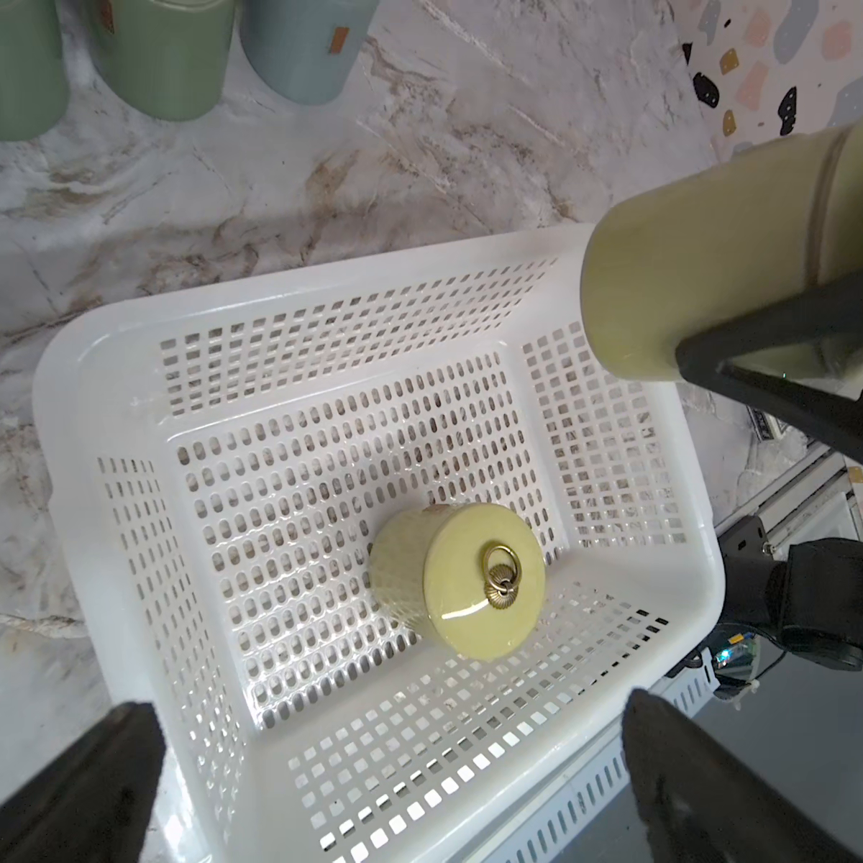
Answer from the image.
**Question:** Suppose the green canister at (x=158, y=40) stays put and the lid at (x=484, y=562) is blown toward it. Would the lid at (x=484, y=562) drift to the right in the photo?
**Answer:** no

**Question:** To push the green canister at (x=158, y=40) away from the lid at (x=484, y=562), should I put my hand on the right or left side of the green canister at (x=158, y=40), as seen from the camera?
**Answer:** right

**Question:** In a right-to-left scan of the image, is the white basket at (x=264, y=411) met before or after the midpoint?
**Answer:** after

